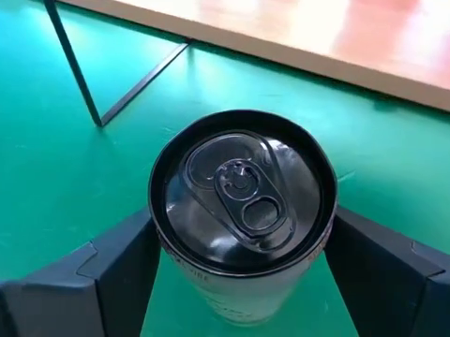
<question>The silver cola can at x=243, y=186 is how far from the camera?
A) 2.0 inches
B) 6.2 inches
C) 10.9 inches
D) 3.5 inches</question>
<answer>D)</answer>
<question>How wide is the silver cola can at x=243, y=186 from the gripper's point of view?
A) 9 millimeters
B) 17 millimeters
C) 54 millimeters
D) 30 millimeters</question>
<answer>C)</answer>
